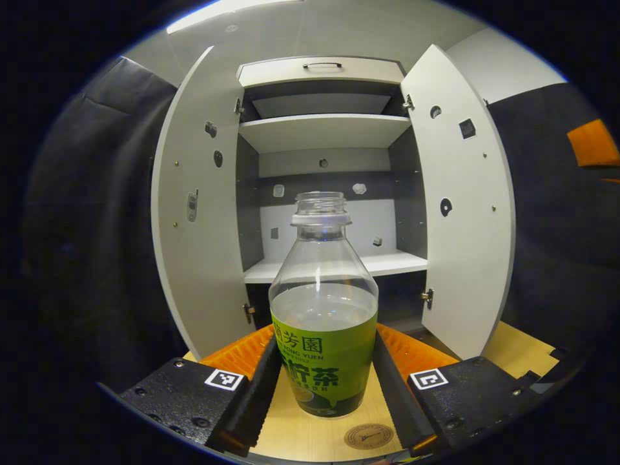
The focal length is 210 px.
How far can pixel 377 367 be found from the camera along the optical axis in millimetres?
97

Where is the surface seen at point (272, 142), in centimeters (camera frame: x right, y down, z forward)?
(-13.0, -34.5, 63.1)

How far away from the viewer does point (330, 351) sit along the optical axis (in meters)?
0.09

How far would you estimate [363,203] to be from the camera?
736mm

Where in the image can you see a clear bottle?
(324,303)

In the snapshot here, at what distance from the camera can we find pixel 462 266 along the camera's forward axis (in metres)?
0.32

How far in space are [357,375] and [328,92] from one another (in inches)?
30.27

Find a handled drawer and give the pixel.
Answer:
(323, 68)

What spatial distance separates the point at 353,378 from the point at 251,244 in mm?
580

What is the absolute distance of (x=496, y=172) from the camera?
204 mm

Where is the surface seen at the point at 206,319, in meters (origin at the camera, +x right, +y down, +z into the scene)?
(-0.176, 0.162, 0.285)

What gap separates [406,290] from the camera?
0.59m

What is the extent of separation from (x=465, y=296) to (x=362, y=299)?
0.35 meters

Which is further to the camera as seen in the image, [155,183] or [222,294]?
[222,294]

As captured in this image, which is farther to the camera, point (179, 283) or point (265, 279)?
point (265, 279)

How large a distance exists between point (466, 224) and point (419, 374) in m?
0.36

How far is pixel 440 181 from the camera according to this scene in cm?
37.5

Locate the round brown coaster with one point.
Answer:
(367, 436)

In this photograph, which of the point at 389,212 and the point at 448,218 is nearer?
the point at 448,218

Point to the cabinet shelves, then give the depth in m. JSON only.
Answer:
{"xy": [327, 128], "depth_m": 0.549}

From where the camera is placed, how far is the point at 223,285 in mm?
373
